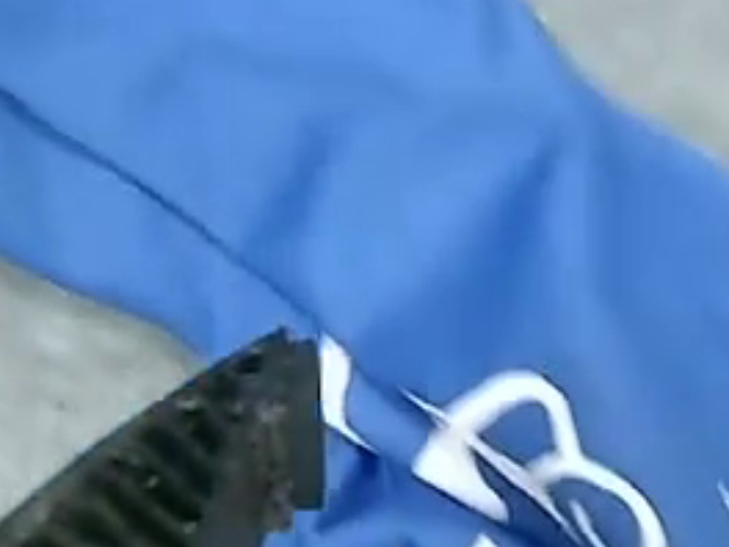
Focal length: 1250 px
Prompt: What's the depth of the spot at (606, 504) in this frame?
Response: 258 mm

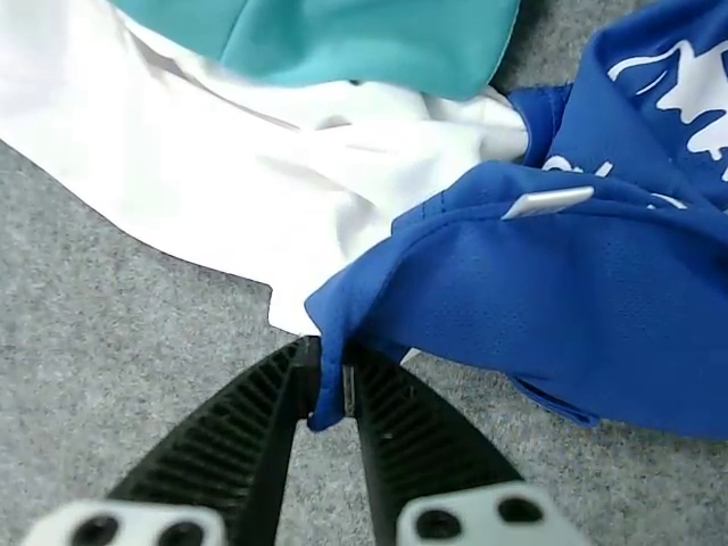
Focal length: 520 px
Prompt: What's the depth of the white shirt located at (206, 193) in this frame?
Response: 164 mm

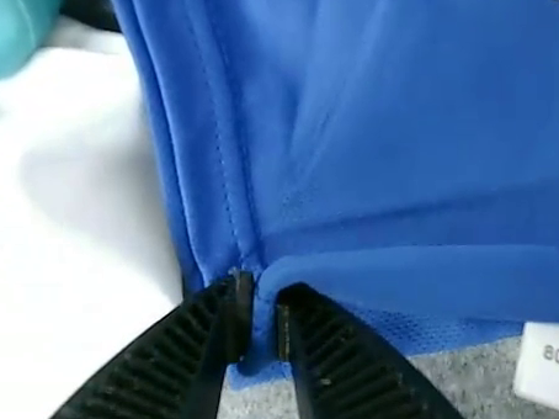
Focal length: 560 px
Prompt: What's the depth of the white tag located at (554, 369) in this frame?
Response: 145 mm

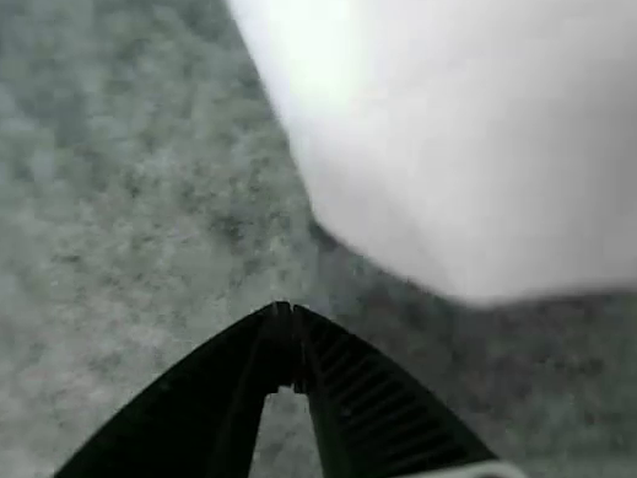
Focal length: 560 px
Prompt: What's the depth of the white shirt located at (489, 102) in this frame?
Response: 127 mm

